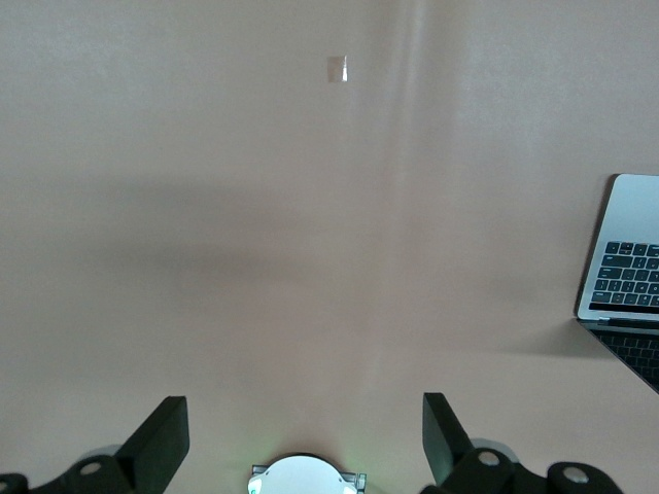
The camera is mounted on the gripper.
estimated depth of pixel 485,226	21.4 inches
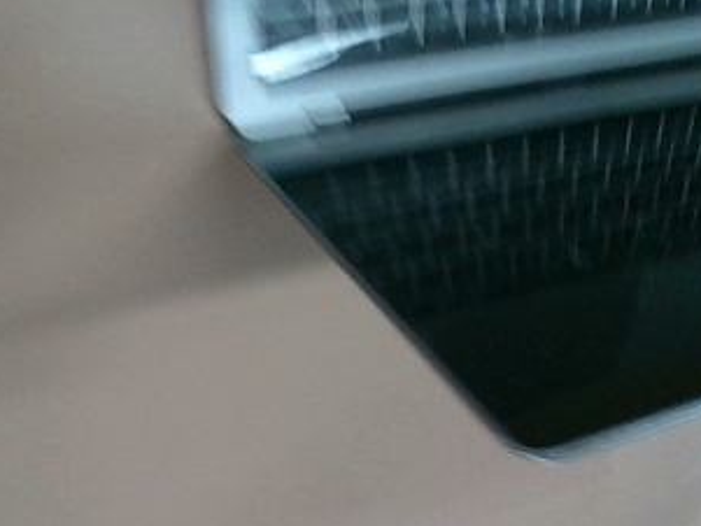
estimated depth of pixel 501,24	15.0 inches
